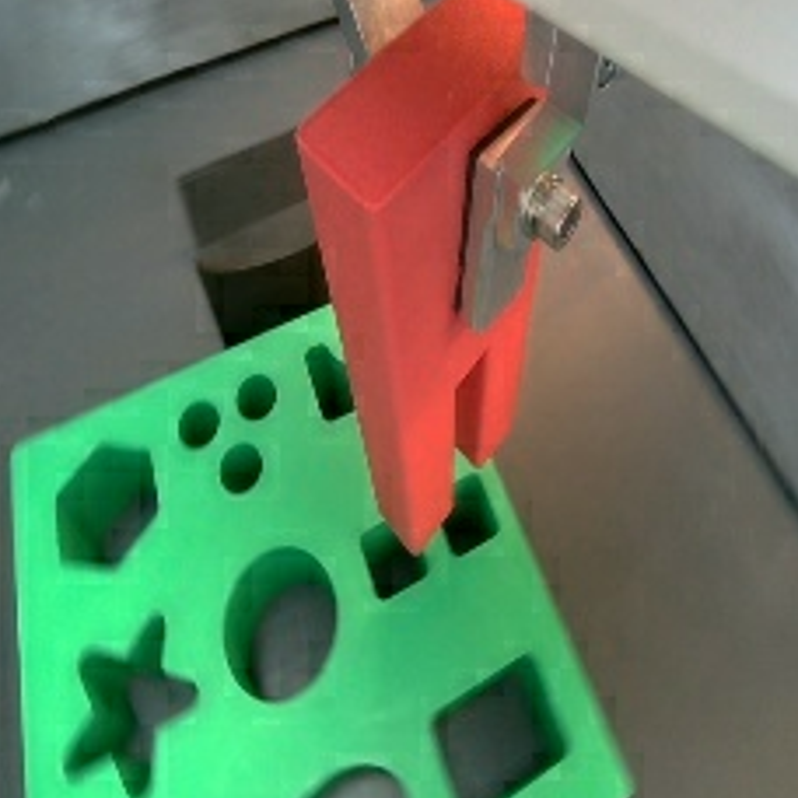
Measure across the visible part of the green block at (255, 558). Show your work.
Real size ≈ 24.4 cm
Edge pixels: (19, 558), (530, 558)
Apparent size = 530 − 19 = 511 px
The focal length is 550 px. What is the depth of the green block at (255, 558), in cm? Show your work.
Depth = focal length × real size ÷ apparent size = 550 × 24.4 ÷ 511 = 26.3 cm
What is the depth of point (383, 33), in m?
0.127
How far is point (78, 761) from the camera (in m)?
0.233
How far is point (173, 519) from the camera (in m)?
0.268
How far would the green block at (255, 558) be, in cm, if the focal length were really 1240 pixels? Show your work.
Depth = focal length × real size ÷ apparent size = 1240 × 24.4 ÷ 511 = 59.2 cm
